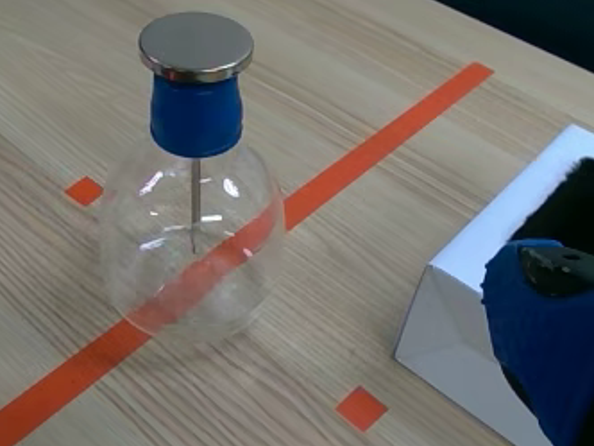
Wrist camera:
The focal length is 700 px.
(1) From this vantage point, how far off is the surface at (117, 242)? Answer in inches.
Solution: About 12.8 in
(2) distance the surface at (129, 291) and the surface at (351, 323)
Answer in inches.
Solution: About 5.0 in
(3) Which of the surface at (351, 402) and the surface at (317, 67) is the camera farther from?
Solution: The surface at (317, 67)
